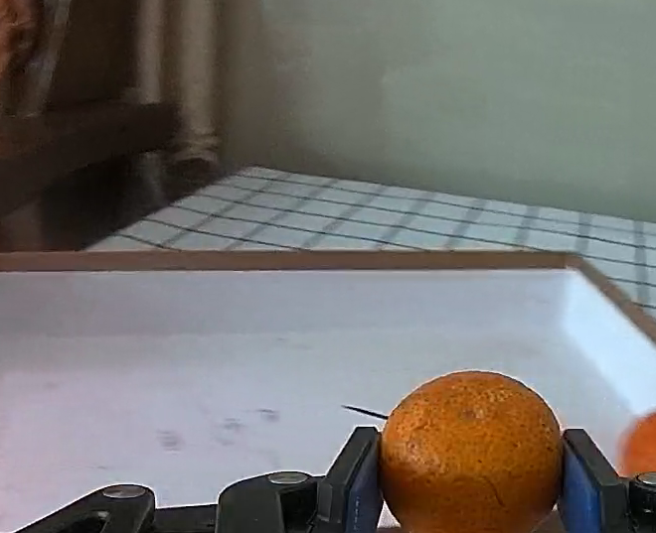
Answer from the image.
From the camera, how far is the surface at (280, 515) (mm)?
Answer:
93
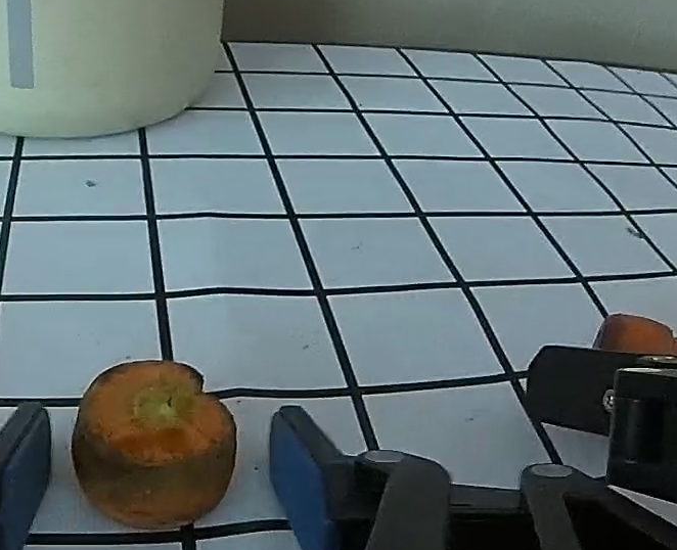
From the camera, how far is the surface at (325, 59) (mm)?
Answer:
372
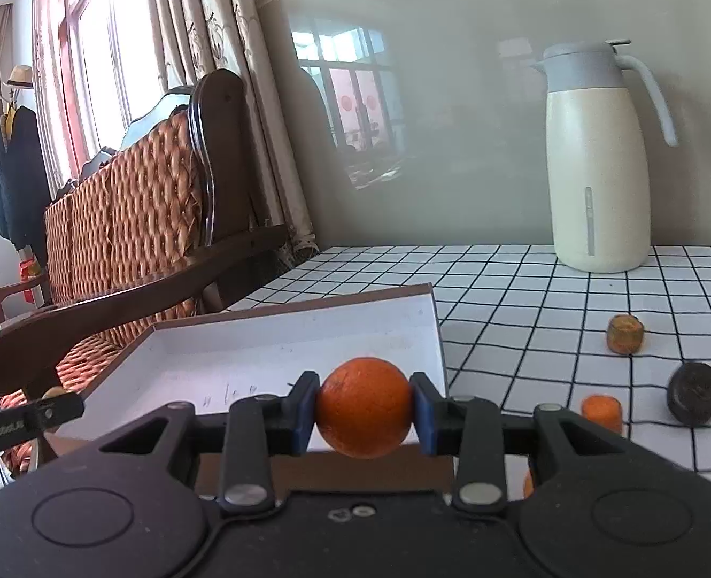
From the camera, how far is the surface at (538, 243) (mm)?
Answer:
566
